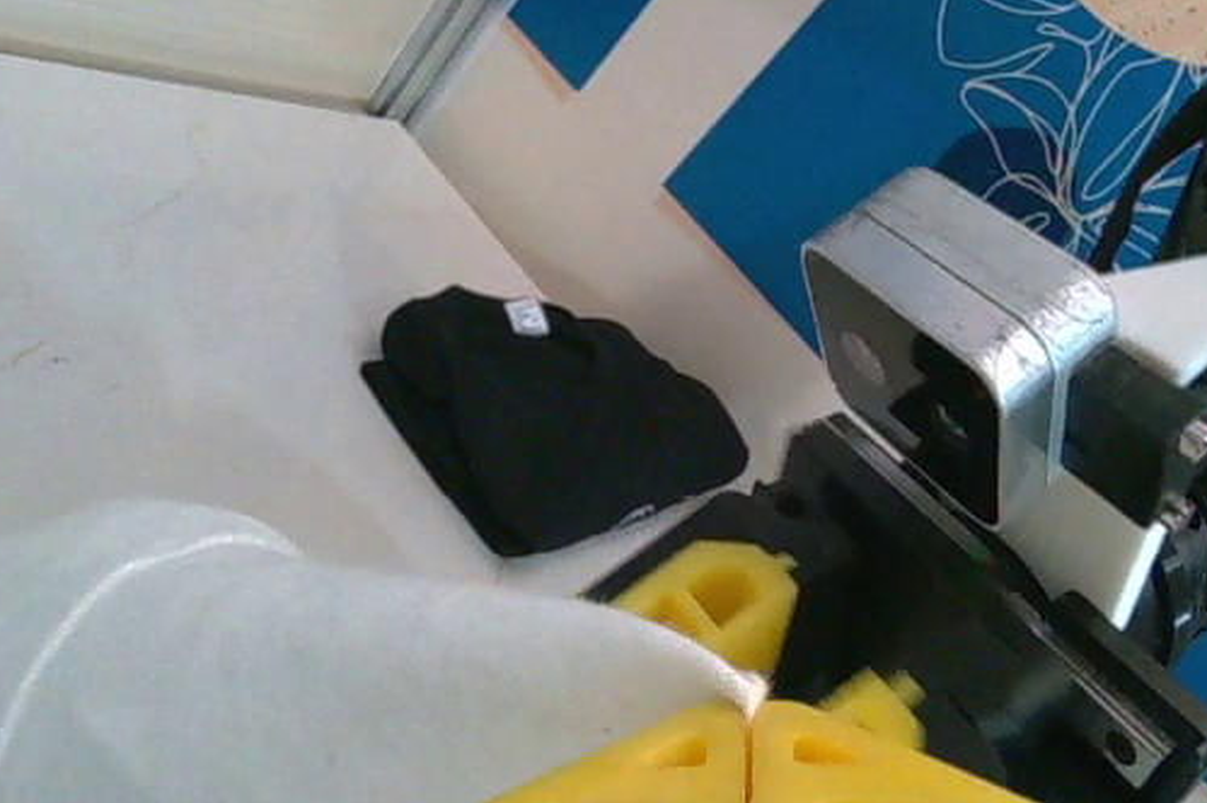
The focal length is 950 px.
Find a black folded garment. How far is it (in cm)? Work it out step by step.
Position in the image: (552, 455)
Edges: (465, 288), (633, 519)
Span in the image = √((633 - 465)² + (519 - 288)²) = 286 px
Actual span ≈ 18.8 cm
Depth = focal length · actual span / span in the image = 950 · 18.8 / 286 = 62.4 cm
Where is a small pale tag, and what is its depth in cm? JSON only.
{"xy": [523, 318], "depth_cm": 65.9}
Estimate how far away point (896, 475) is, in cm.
18.6
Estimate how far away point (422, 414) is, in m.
0.550
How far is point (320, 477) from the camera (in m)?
0.486
